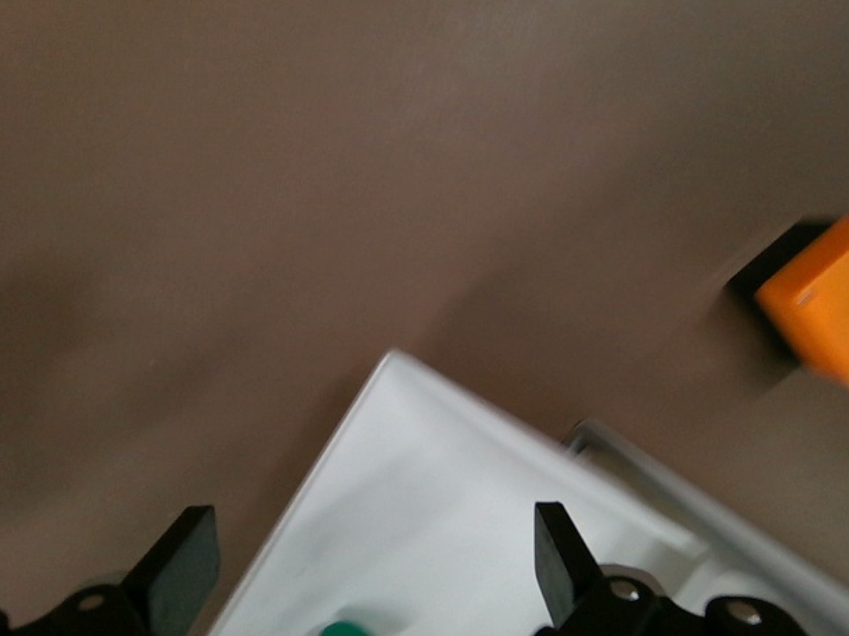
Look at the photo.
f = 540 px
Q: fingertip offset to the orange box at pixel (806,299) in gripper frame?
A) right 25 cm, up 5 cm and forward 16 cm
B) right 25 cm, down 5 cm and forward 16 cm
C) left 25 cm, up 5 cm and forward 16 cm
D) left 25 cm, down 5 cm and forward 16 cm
A)
